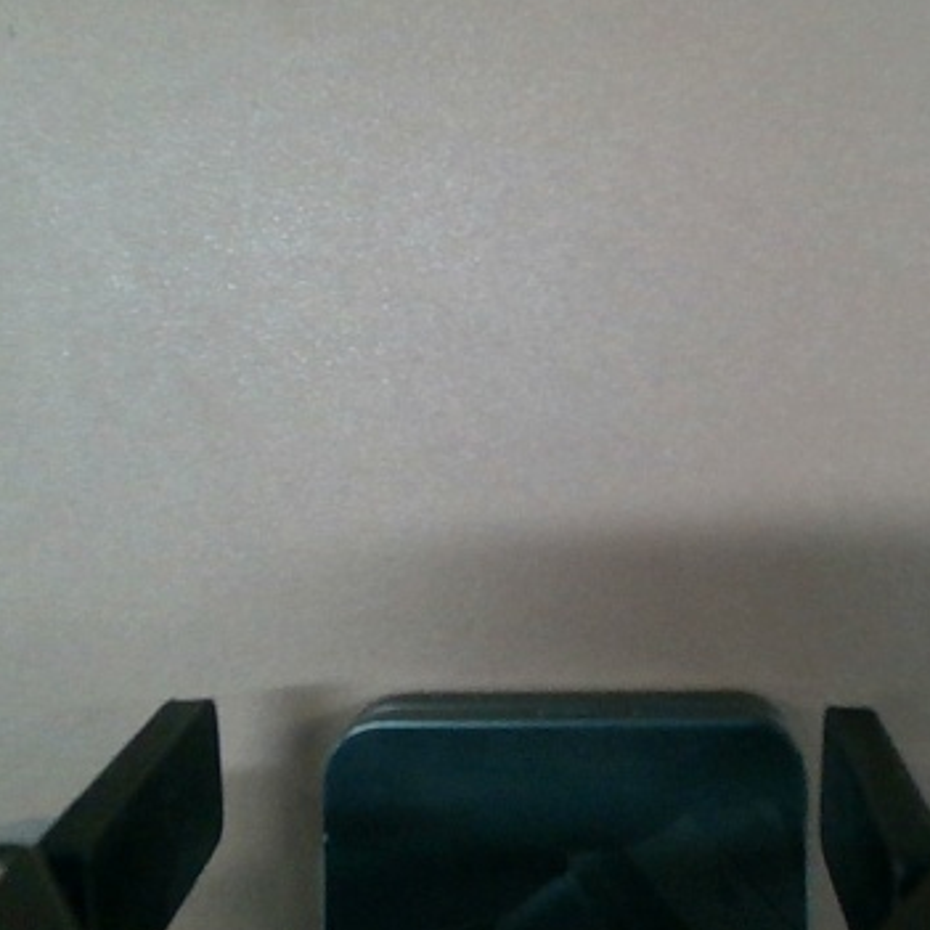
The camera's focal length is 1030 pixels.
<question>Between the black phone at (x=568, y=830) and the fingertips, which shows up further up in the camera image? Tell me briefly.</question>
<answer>In the camera image, the fingertips appear further up.</answer>
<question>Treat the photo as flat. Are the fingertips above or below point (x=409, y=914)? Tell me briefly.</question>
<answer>In the photo, the fingertips are above point (x=409, y=914).</answer>
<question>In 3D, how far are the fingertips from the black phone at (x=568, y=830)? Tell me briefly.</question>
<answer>The distance separating the black phone at (x=568, y=830) from the fingertips is 0.017 meters.</answer>
